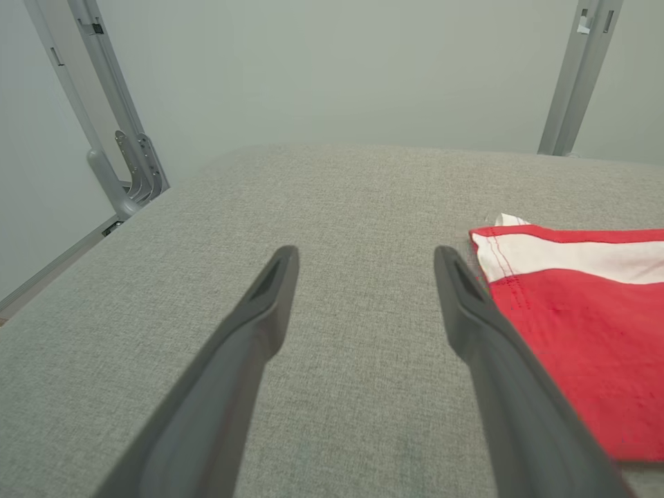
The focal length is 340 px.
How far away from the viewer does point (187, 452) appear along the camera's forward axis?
57mm

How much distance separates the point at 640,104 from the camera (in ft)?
1.861

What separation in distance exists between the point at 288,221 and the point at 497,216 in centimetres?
18.3

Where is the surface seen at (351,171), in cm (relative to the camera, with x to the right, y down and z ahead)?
(2.2, -8.6, 37.3)

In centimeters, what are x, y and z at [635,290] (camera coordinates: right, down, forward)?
(18.8, 2.6, 19.3)

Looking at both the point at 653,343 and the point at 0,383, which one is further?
the point at 0,383

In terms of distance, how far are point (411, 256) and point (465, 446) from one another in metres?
0.130

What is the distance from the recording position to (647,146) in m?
0.604

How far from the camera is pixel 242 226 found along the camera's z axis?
309 millimetres

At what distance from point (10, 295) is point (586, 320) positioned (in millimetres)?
934

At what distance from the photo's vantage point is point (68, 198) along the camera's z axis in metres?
0.772

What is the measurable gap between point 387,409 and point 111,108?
39.98 inches

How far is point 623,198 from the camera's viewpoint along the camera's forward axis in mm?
287

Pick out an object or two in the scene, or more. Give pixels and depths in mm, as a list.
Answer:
- garment (660,346): 163 mm

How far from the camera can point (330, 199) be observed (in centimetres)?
32.7

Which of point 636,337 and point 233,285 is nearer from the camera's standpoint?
point 636,337

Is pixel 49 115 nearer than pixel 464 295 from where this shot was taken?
No

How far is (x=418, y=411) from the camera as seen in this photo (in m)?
0.171
